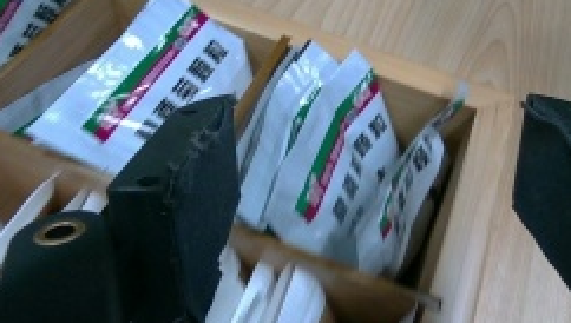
Query: depth of the upright sachets located at (333, 156)
Result: The camera is 15.4 centimetres from the upright sachets located at (333, 156).
Query: Range to the point at (71, 166)?
Result: It's about 14.4 centimetres away.
Query: Quick one: depth of the point at (93, 55)?
Result: I'd estimate 19.5 centimetres.
Query: Which is the more distant of the point at (246, 60) and the point at (248, 225)?
Result: That would be the point at (246, 60).
Query: Who is nearer to the camera, the point at (272, 71) or the point at (284, 255)?
Result: It's the point at (284, 255).
Query: The point at (57, 10) — depth?
Result: Maybe 18.8 centimetres.
Query: I need the actual distance from the point at (272, 71) to the upright sachets located at (333, 156), not the on-screen one.
Result: Roughly 3.7 centimetres.
Query: Distance from the point at (284, 255) to the point at (57, 10)?
Result: Roughly 12.5 centimetres in a straight line.
